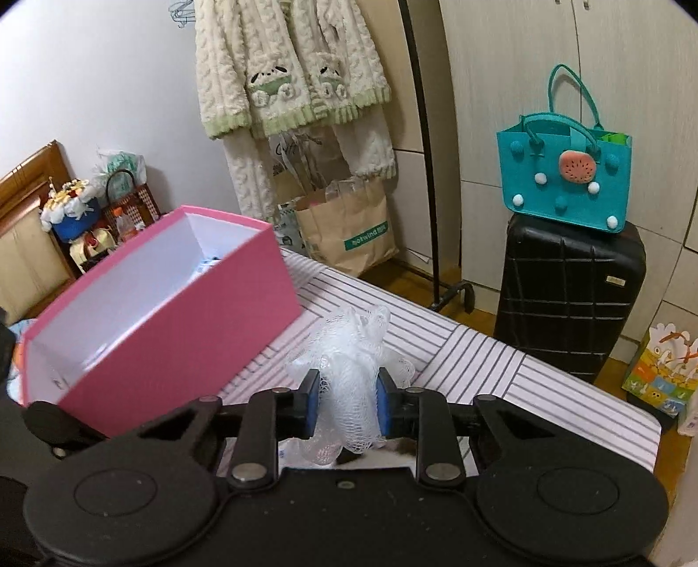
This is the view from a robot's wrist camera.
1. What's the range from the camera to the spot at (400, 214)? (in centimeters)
131.0 cm.
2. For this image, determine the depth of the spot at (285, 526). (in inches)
1.6 in.
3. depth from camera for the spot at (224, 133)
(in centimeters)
77.0 cm.
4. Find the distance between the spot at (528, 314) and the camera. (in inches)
28.9 in.
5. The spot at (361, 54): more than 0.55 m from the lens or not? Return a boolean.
True
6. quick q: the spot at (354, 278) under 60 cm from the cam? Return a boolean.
True
